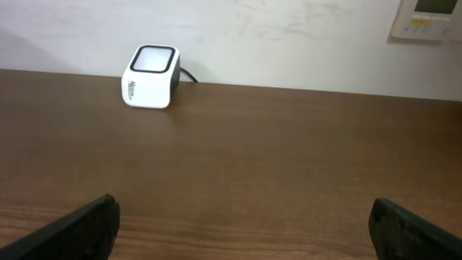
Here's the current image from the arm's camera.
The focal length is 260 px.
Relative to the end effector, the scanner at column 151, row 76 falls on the left.
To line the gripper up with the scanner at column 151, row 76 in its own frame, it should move 6.7 inches left and 2.5 inches down.
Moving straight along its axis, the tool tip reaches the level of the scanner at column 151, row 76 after 15.4 inches.
